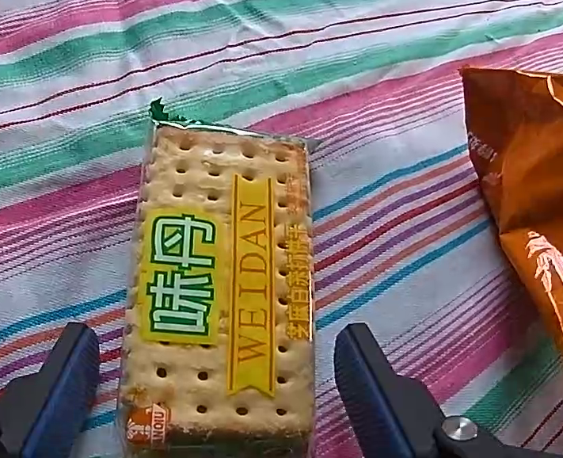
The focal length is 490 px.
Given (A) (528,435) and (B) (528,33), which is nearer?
(A) (528,435)

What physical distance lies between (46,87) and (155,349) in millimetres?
105

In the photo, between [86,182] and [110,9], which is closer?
[86,182]

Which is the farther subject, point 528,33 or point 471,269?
point 528,33

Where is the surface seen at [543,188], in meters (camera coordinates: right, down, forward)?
(0.081, -0.011, 0.135)

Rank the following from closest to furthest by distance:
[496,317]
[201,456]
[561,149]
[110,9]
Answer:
1. [201,456]
2. [561,149]
3. [496,317]
4. [110,9]

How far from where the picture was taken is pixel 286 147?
0.143 m

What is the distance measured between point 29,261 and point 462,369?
134 mm

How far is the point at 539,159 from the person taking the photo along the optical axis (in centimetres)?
13.6

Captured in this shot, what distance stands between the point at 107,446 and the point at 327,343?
2.60 inches

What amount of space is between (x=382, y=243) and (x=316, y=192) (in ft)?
0.089

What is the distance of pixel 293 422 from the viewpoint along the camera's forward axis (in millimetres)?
105

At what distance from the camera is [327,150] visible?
16.7cm

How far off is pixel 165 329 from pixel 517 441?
0.117m

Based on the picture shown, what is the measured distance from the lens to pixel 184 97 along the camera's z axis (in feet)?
0.534

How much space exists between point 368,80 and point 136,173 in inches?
3.93

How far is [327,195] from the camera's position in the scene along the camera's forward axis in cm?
15.8

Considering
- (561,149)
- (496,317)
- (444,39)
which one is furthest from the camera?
(444,39)

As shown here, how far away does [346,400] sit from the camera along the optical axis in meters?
0.113

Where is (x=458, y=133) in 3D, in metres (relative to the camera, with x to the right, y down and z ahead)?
(0.073, -0.038, 0.188)

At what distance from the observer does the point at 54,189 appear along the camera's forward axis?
13.6 cm

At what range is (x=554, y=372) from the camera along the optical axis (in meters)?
0.149

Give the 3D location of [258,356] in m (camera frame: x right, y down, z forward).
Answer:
(-0.005, 0.030, 0.111)
